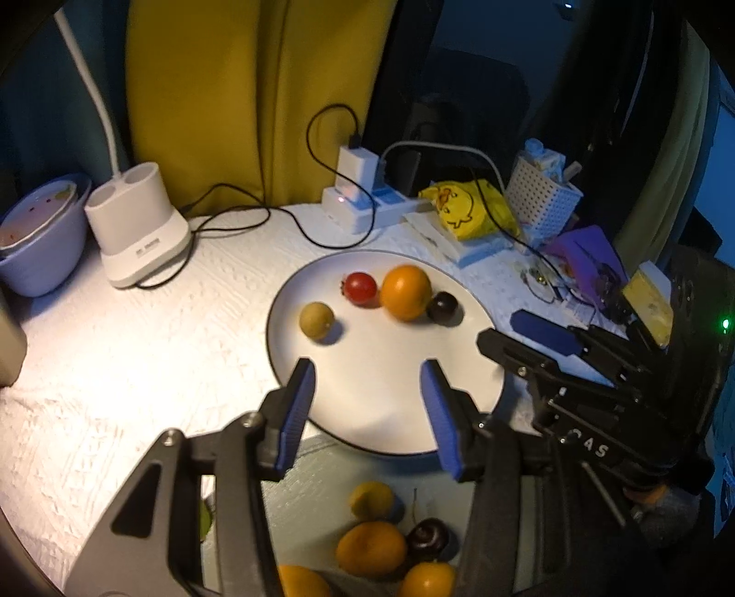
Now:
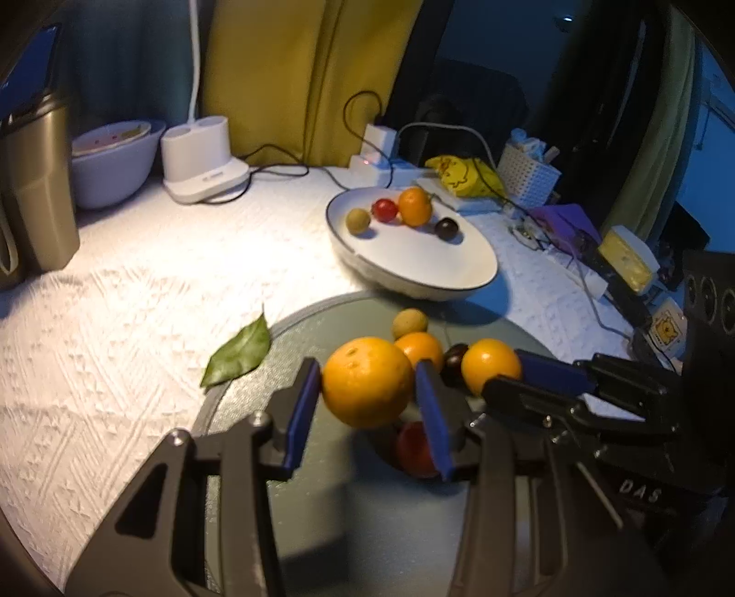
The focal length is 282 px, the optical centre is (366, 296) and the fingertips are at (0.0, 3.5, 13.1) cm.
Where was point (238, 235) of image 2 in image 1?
[169, 347]
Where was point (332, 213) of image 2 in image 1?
[278, 316]
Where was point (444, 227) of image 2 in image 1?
[440, 306]
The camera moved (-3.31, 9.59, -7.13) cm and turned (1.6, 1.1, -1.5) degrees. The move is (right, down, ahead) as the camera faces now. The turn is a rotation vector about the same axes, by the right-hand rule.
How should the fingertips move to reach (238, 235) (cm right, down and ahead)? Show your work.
Match in image 1: (169, 347)
Lens distortion: too large to triangulate
Depth ≈ 24.2 cm
Right of the camera ≈ -12.0 cm
Down from the camera ≈ -5.7 cm
From the fingertips = (right, down, depth) - fingertips = (-12.0, -5.7, 24.2) - (0.0, 3.5, 13.1) = (-12.0, -9.2, 11.1) cm
Between the fingers? no
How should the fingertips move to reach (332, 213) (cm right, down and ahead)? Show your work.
Match in image 1: (278, 316)
Lens distortion: small
Without the rotation = (278, 316) rotated by (-1.6, -1.1, 1.5) degrees = (271, 322)
Parallax in y = 322 - 213 = 109 px
Pixels from centre = 322 - 296 = 26 px
Depth = (focal length × move down - pixels from centre × move ahead) / parallax = (282 × 9.59 - 26 × (-7.13)) / 109 = (2704.38 - (-185.38)) / 109 = 2889.76 / 109 = 26.5 cm
Right of the camera ≈ -3.3 cm
Down from the camera ≈ -8.0 cm
From the fingertips = (right, down, depth) - fingertips = (-3.3, -8.0, 26.5) - (0.0, 3.5, 13.1) = (-3.3, -11.5, 13.4) cm
Between the fingers? no
